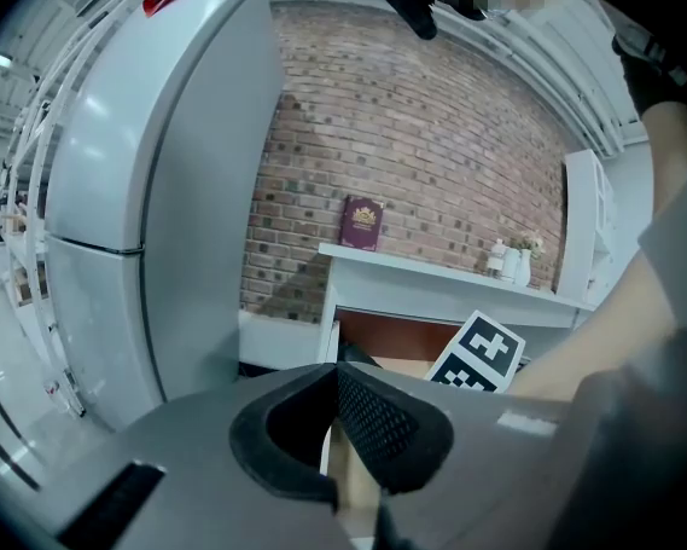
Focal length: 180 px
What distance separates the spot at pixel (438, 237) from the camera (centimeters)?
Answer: 83.6 cm.
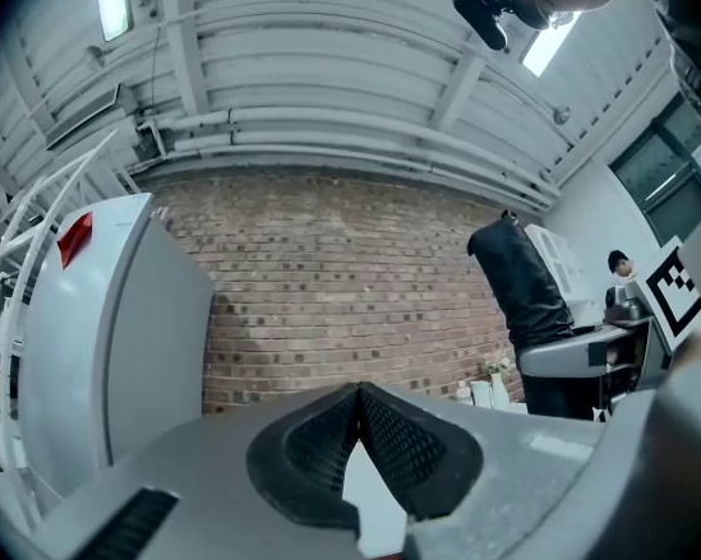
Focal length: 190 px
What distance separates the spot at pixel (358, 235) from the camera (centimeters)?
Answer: 118.2 cm.
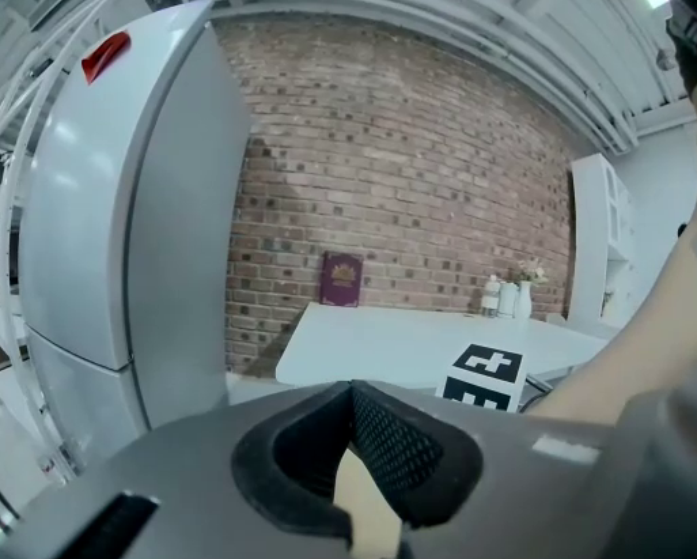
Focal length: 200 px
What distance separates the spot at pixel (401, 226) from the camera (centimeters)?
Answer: 89.5 cm.
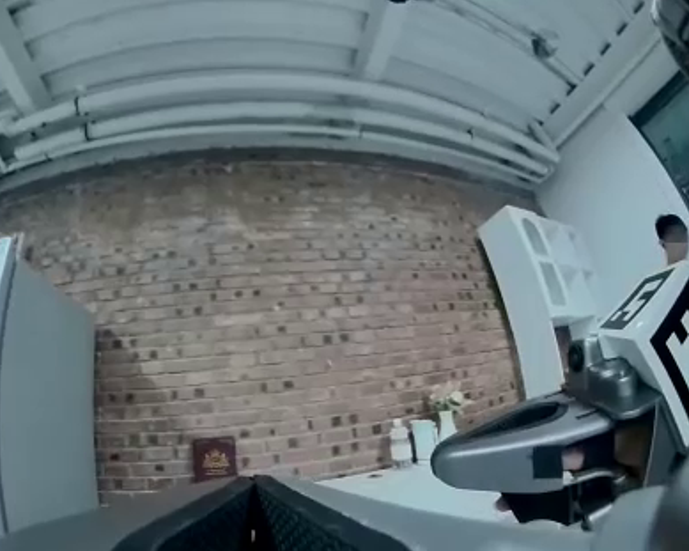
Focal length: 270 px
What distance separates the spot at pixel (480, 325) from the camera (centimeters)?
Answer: 152.5 cm.
